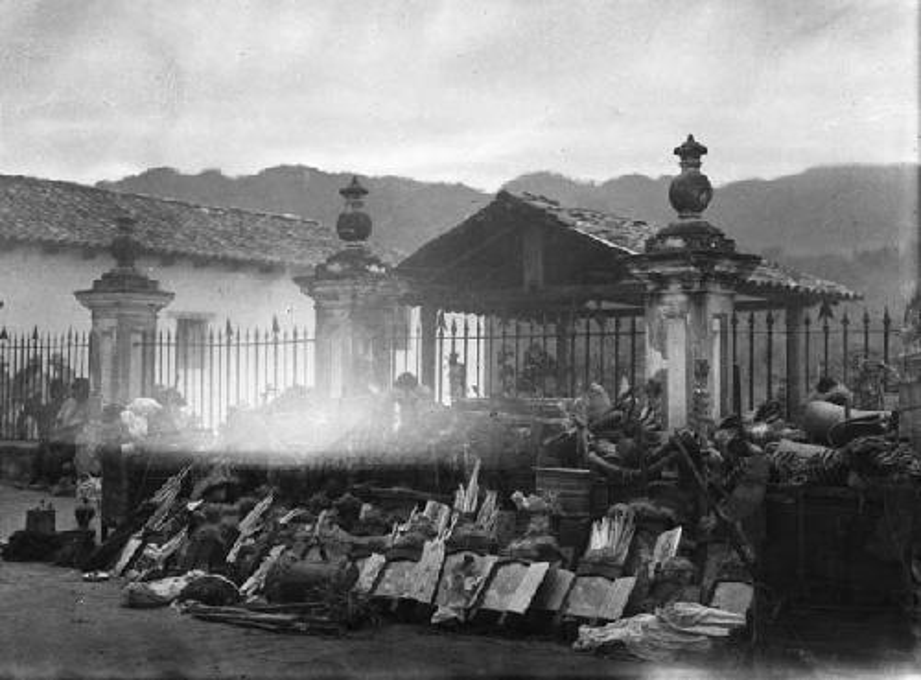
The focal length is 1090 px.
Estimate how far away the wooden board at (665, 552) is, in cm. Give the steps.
Edges: (668, 530), (652, 577)
Physical size ≈ 35.5 cm
Apparent size = √((668 - 652)² + (577 - 530)²) = 50 px
Depth = focal length × physical size / apparent size = 1090 × 35.5 / 50 = 773.9 cm
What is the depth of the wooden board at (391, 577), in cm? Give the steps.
Edges: (403, 560), (386, 598)
Physical size ≈ 30.8 cm
Apparent size = √((403 - 386)² + (598 - 560)²) = 42 px
Depth = focal length × physical size / apparent size = 1090 × 30.8 / 42 = 799.3 cm
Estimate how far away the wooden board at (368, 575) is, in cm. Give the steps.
Edges: (378, 553), (358, 592)
Physical size ≈ 33.8 cm
Apparent size = √((378 - 358)² + (592 - 553)²) = 44 px
Depth = focal length × physical size / apparent size = 1090 × 33.8 / 44 = 837.3 cm
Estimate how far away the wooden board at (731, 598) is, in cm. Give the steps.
Edges: (713, 591), (752, 601)
Physical size ≈ 26.2 cm
Apparent size = √((752 - 713)² + (601 - 591)²) = 40 px
Depth = focal length × physical size / apparent size = 1090 × 26.2 / 40 = 714.0 cm
